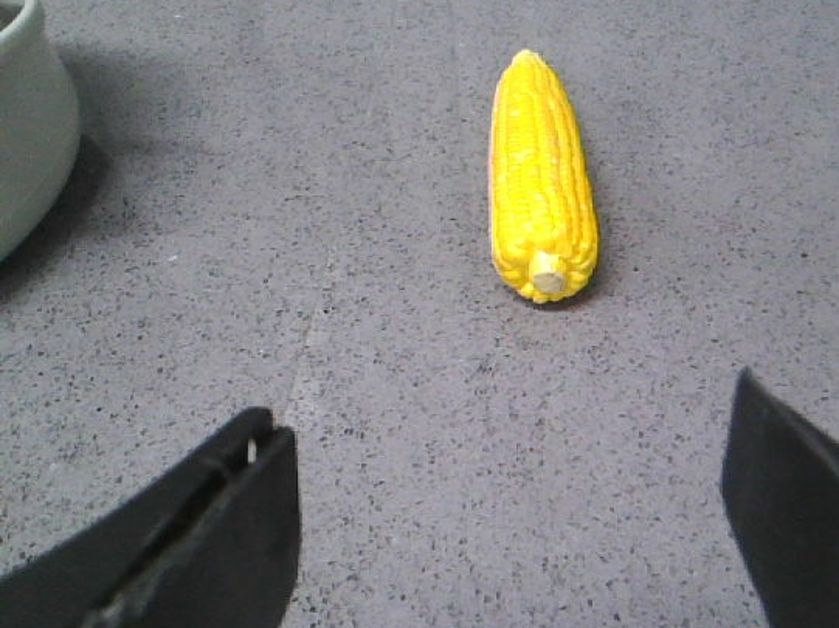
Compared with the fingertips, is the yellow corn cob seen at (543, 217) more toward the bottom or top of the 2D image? The yellow corn cob seen at (543, 217) is nearer the top of the 2D image than the fingertips.
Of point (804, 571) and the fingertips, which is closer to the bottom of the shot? Point (804, 571) is closer to the bottom edge than the fingertips.
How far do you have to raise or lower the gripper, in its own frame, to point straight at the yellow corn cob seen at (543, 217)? Move 0.036 m down.
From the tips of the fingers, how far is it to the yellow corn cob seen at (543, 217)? I'd put it at 0.228 m.
